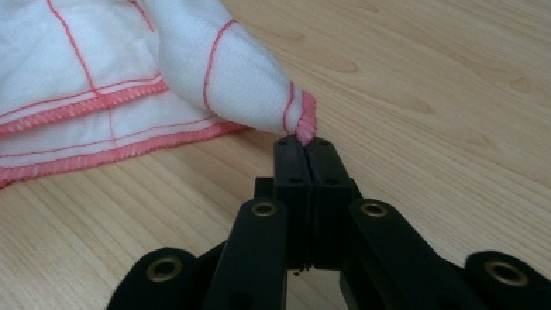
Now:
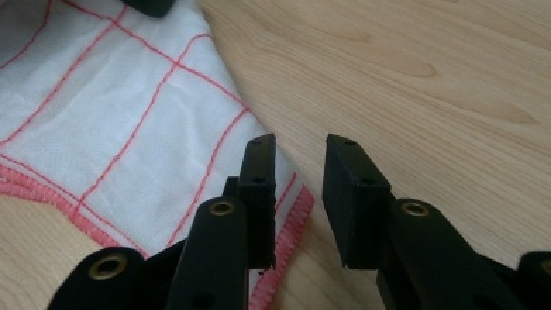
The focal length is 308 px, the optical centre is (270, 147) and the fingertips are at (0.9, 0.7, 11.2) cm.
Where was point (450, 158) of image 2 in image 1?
[365, 139]
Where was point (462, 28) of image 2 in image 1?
[381, 34]
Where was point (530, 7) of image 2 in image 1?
[434, 20]
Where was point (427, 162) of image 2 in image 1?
[346, 143]
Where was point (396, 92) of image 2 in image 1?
[323, 84]
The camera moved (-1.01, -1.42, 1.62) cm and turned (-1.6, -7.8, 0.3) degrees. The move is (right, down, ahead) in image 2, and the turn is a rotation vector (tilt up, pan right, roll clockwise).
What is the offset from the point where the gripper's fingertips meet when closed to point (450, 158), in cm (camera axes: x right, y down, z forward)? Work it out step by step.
Match in image 1: (365, 139)
Lens distortion: small
Corrected for the turn = (365, 139) rotated by (1.6, 7.8, -0.3) degrees = (413, 129)
Disparity in x = 413 − 450 = -37 px
Pixels from centre = 413 − 270 = 143 px
Depth = (focal length × move right − pixels from centre × move ahead) / disparity = (308 × (-1.01) − 143 × 1.62) / (-37) = (-311.08 − 231.66) / (-37) = -542.74 / (-37) = 14.7 cm
Right of the camera = (x − centre x) × depth / focal length = (450 − 270) × 14.7 / 308 = 8.6 cm
Down from the camera = (y − centre y) × depth / focal length = (158 − 147) × 14.7 / 308 = 0.5 cm
Offset = (right, down, depth) − fingertips = (8.6, 0.5, 14.7) − (0.9, 0.7, 11.2) = (7.7, -0.2, 3.5) cm
Would closing now pinch that exact spot? no
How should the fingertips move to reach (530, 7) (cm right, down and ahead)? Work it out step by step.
Match in image 1: (434, 20)
Lens distortion: small
Corrected for the turn = (434, 20) rotated by (1.6, 7.8, -0.3) degrees = (494, -3)
Disparity in x = 494 − 530 = -36 px
Pixels from centre = 494 − 270 = 224 px
Depth = (focal length × move right − pixels from centre × move ahead) / disparity = (308 × (-1.01) − 224 × 1.62) / (-36) = (-311.08 − 362.88) / (-36) = -673.96 / (-36) = 18.7 cm
Right of the camera ≈ 16.0 cm
Down from the camera ≈ -8.6 cm
Offset = (right, down, depth) − fingertips = (16.0, -8.6, 18.7) − (0.9, 0.7, 11.2) = (15.1, -9.3, 7.5) cm
Would closing now pinch that exact spot? no
